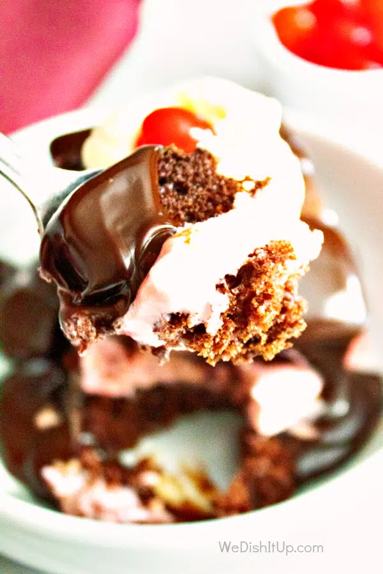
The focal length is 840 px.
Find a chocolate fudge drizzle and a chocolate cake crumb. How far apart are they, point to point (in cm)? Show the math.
Chocolate fudge drizzle: at (106, 238), depth ≈ 15.2 cm
Chocolate cake crumb: at (249, 311), depth ≈ 15.6 cm
Offset across the image ≈ 2.9 cm
Depth offset = 15.6 - 15.2 = 0.4 cm
Total distance = √(offset across the image² + depth offset²) = √(2.9² + 0.4²) = 2.9 cm
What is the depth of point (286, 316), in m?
0.164
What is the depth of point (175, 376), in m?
0.212
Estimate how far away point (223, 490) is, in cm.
19.8
